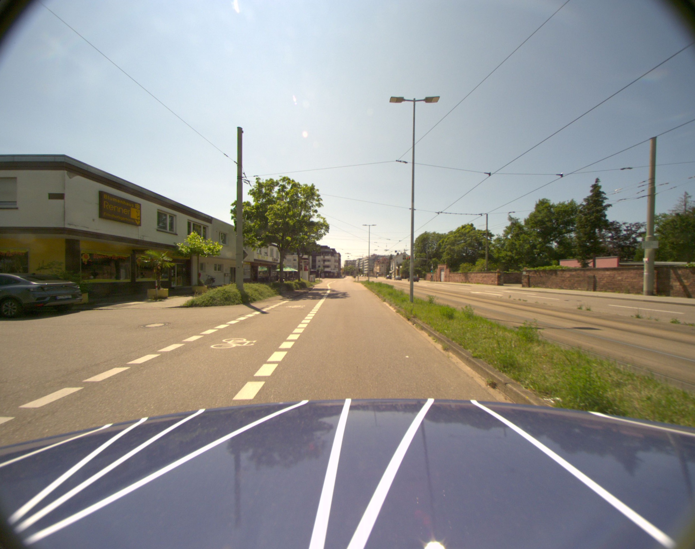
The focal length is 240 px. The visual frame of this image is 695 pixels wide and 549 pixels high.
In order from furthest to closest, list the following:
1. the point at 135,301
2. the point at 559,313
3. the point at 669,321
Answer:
the point at 135,301 > the point at 559,313 > the point at 669,321

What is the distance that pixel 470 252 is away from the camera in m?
53.7

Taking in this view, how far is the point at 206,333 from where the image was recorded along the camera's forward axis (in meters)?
7.06

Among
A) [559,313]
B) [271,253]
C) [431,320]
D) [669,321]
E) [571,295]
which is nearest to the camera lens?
[431,320]

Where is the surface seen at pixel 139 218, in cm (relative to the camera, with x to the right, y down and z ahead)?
(-1309, -369, 1528)

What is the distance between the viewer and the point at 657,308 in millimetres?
11876

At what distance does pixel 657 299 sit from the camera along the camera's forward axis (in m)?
14.3

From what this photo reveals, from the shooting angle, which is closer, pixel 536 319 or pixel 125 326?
pixel 125 326

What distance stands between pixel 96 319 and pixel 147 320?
1.87 meters

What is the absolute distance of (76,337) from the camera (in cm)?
658

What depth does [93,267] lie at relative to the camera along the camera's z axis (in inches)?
834

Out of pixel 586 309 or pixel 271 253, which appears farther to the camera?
pixel 271 253

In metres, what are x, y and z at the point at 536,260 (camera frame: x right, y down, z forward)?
(36.37, -3.22, 47.17)

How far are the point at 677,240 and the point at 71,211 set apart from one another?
181 ft

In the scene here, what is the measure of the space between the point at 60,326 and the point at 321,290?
62.8 feet

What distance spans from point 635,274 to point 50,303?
32.5m

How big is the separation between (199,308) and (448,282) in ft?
129

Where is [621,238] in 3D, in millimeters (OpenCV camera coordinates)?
(59736, -8460, 53398)

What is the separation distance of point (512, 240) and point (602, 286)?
1370 inches

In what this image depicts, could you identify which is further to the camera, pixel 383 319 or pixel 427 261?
pixel 427 261

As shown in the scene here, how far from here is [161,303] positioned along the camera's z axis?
1306 cm

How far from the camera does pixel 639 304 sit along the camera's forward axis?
1339 centimetres

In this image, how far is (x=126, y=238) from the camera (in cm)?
1453
